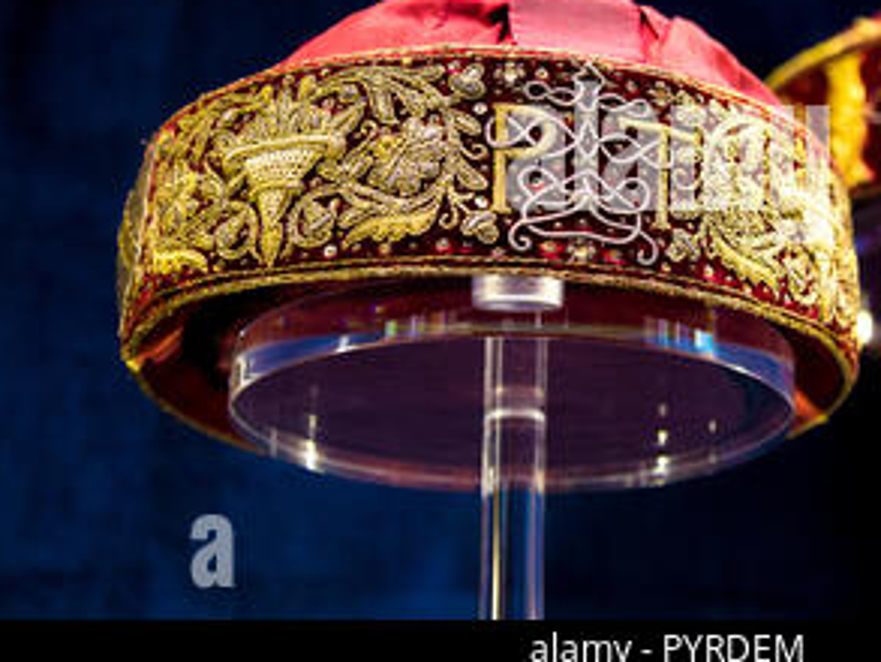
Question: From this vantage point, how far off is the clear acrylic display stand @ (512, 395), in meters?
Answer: 0.678 meters

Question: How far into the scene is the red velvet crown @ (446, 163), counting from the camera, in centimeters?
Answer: 61.8 centimeters

